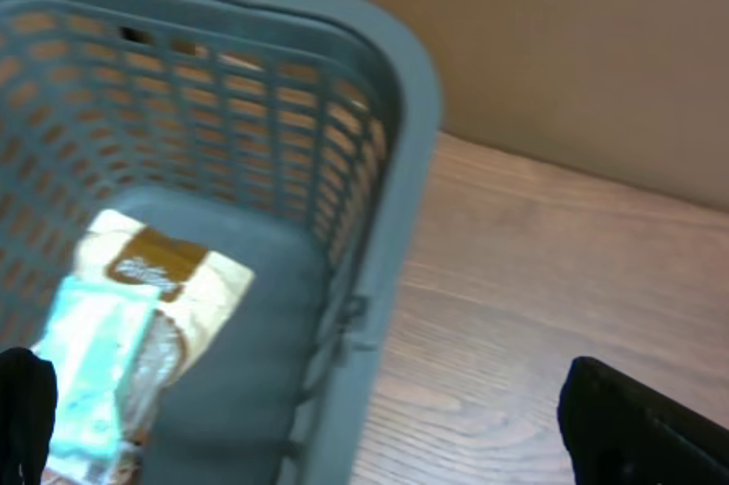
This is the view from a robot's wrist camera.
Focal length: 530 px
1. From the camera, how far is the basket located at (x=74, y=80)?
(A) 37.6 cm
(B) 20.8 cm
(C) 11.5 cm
A
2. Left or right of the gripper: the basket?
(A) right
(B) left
B
